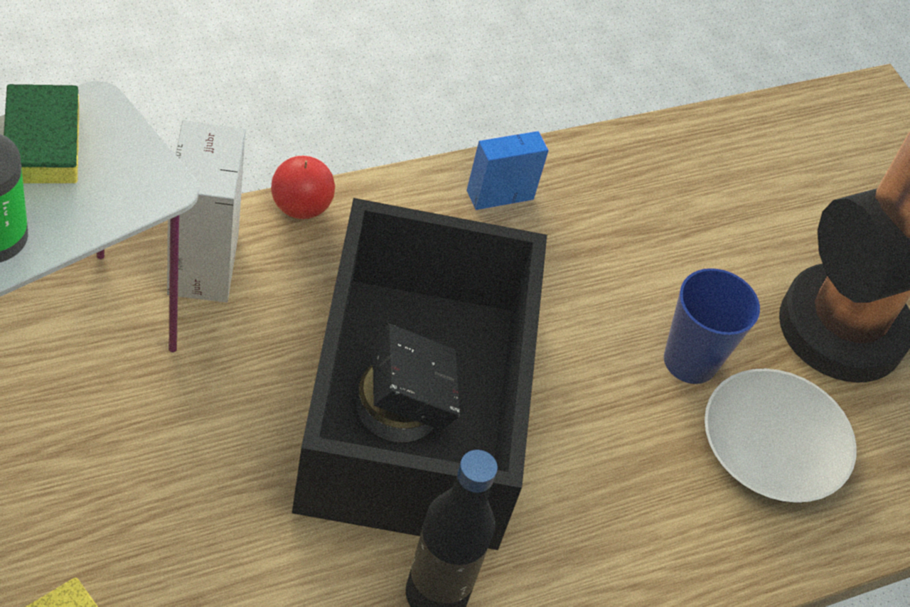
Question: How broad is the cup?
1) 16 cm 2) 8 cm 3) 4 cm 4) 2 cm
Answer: 2)

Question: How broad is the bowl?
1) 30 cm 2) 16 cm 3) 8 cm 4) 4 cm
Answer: 2)

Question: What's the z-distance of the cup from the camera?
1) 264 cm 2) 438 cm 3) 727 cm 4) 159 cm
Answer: 4)

